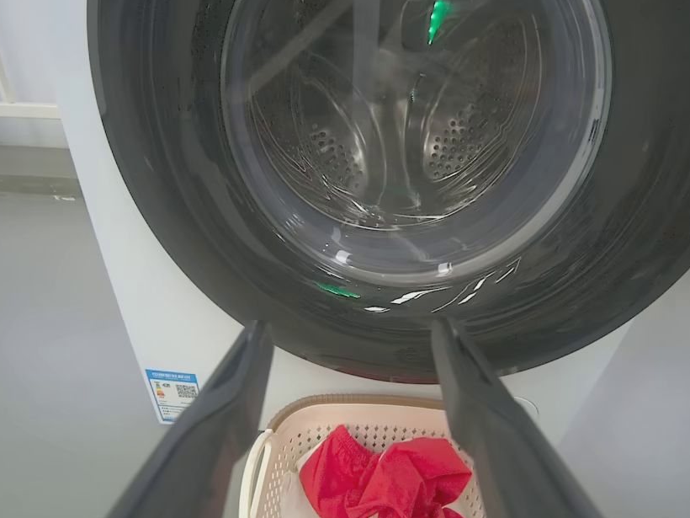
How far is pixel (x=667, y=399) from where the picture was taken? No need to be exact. 30 inches
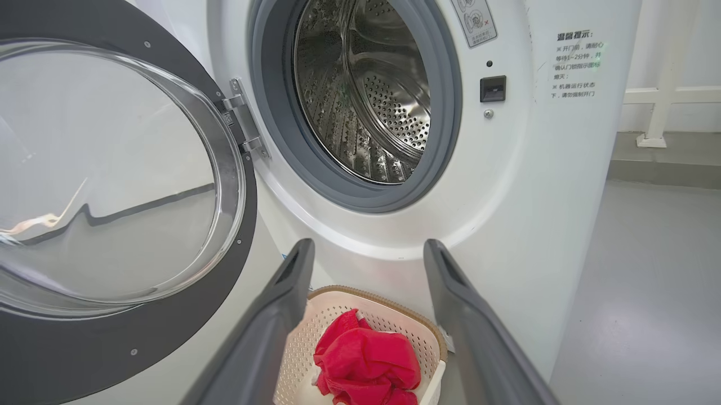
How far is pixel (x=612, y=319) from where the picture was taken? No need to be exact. 22 inches
